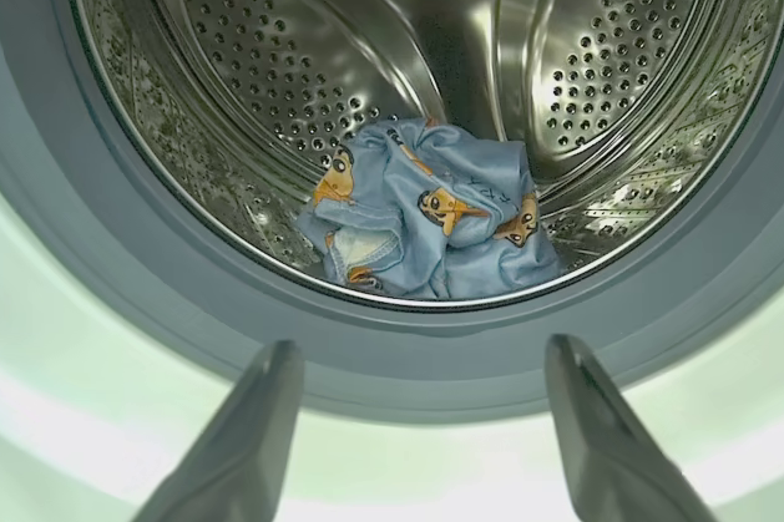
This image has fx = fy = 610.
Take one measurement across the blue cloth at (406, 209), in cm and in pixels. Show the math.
Actual size ~ 14.4 cm
Opposite edges: (307, 209), (536, 209)
Size in the image = 536 - 307 = 229 px
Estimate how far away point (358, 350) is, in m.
0.288
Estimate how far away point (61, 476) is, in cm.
26.9
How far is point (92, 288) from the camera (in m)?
0.238
